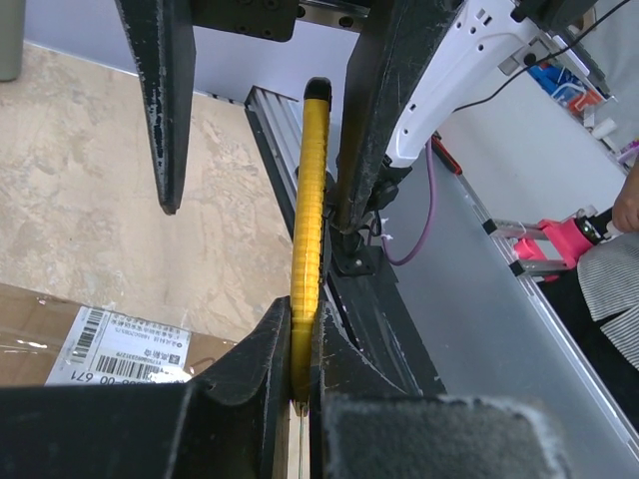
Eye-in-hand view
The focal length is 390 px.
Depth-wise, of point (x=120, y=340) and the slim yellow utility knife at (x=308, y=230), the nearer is the slim yellow utility knife at (x=308, y=230).
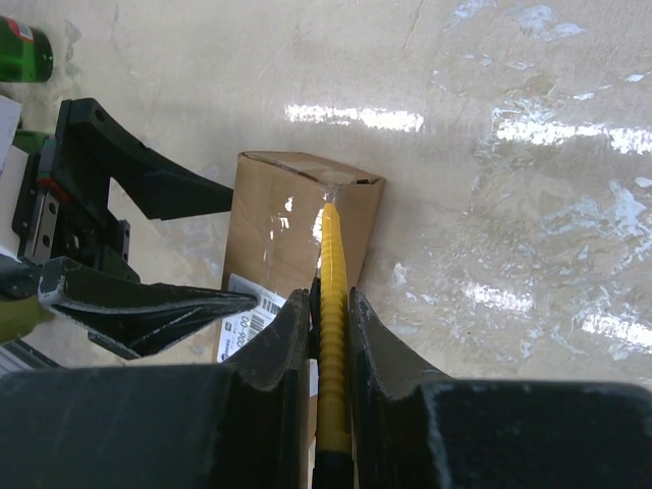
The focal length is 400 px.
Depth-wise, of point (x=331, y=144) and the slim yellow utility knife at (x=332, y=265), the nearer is the slim yellow utility knife at (x=332, y=265).
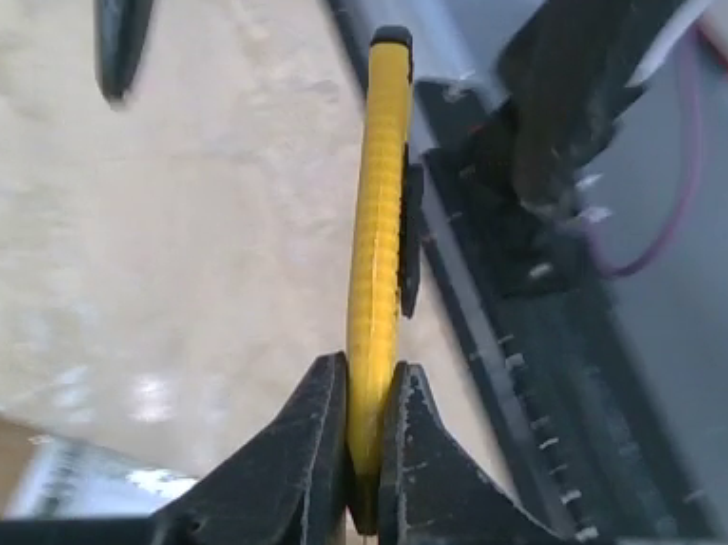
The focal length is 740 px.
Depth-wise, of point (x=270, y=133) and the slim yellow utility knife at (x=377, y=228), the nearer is the slim yellow utility knife at (x=377, y=228).
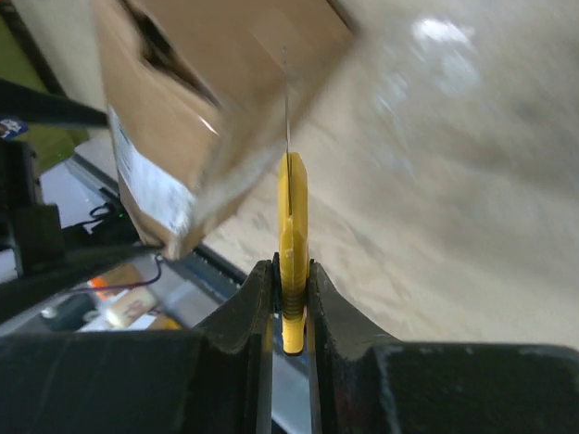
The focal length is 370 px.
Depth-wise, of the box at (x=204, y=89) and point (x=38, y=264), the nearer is the box at (x=204, y=89).
